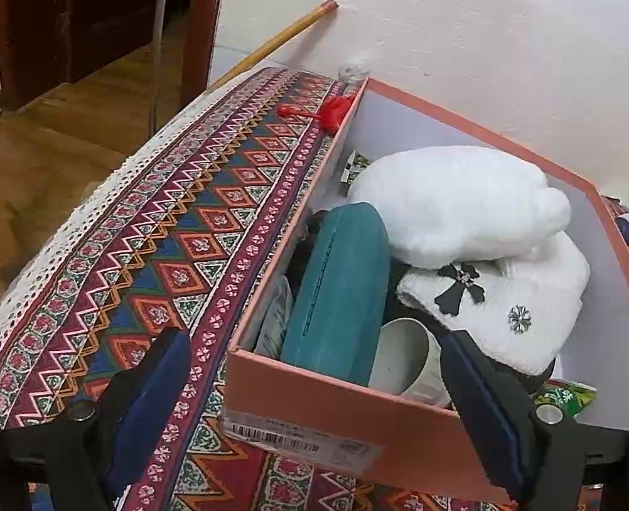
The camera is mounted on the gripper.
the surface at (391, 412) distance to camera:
14.6 centimetres
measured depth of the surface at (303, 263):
24.2 centimetres
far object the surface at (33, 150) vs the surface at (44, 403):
The surface at (33, 150)
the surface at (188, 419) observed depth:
22.1 centimetres
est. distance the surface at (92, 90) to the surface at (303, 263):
138.7 centimetres
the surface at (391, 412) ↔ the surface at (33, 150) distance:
119.9 centimetres
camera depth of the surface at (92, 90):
117.8 centimetres
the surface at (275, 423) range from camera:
18.5 centimetres
